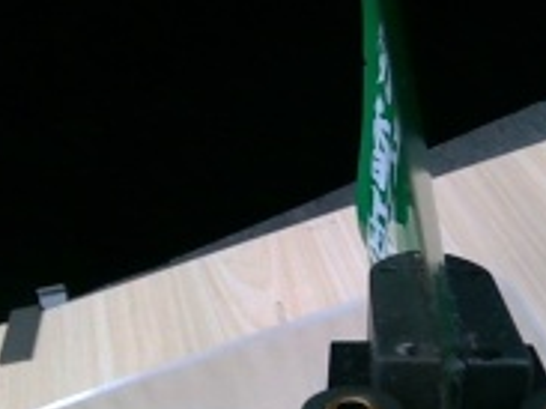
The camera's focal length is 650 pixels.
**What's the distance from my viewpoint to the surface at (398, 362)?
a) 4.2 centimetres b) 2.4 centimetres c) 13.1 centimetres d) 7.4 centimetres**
d

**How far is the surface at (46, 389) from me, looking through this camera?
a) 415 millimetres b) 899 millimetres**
a

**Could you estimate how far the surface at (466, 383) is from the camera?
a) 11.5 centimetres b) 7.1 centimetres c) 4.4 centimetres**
b

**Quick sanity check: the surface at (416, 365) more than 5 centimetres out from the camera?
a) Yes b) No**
a

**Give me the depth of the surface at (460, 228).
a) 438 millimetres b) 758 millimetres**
a

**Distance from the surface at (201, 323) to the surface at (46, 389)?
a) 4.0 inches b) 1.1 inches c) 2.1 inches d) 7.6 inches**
a

